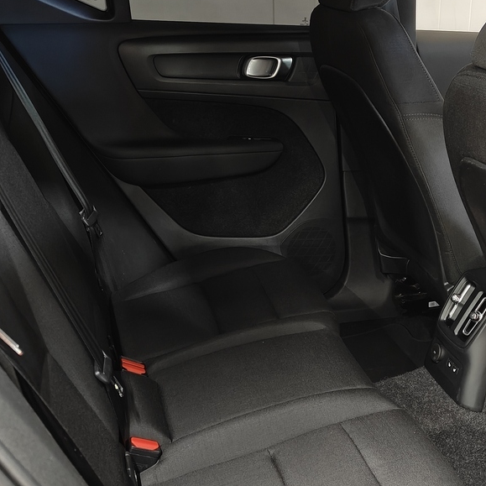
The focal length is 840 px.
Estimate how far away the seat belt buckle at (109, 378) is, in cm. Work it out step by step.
Edges: (103, 351), (122, 397)
Actual size ≈ 7.5 cm
Size in the image = √((122 − 103)² + (397 − 351)²) = 50 px
Depth = focal length × actual size / size in the image = 840 × 7.5 / 50 = 126.0 cm
